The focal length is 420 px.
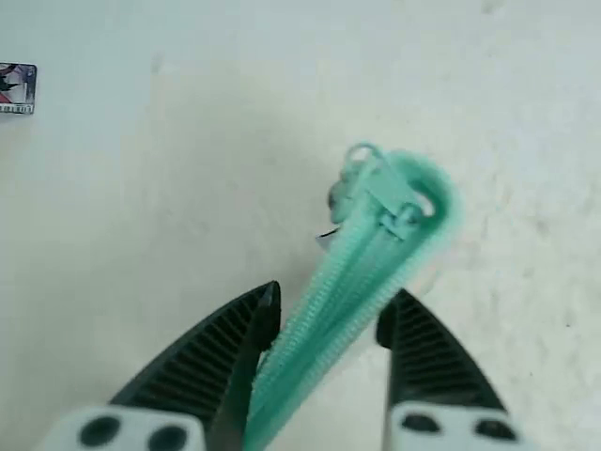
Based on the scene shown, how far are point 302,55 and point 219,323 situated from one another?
0.279 m

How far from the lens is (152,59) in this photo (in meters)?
0.368

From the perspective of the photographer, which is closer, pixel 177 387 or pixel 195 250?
pixel 177 387

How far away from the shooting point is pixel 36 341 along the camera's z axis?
0.354m

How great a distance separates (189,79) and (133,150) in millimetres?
76

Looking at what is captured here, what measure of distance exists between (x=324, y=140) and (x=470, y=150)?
4.15 inches

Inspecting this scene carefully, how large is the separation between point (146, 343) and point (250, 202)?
13.7 centimetres

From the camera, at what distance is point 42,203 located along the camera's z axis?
0.371m

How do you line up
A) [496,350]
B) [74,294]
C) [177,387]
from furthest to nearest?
1. [74,294]
2. [496,350]
3. [177,387]

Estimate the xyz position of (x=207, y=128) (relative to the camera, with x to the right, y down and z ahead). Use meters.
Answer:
(-0.084, -0.080, 0.347)

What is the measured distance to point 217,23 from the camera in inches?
14.12

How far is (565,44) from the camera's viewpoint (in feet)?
0.967

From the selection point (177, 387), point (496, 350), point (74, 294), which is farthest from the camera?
point (74, 294)

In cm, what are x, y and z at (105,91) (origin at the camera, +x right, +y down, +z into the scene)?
(-18.0, -11.8, 37.4)

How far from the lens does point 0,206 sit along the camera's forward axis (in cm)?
38.1

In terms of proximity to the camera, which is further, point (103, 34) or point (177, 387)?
point (103, 34)

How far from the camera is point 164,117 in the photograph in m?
0.357

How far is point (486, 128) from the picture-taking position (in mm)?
298

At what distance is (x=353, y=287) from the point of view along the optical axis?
124mm

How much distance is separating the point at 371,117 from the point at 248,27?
13.2cm

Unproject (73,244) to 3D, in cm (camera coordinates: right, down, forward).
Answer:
(-19.9, 1.6, 35.8)

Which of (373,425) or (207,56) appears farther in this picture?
(207,56)

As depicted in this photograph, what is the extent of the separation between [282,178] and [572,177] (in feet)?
0.659
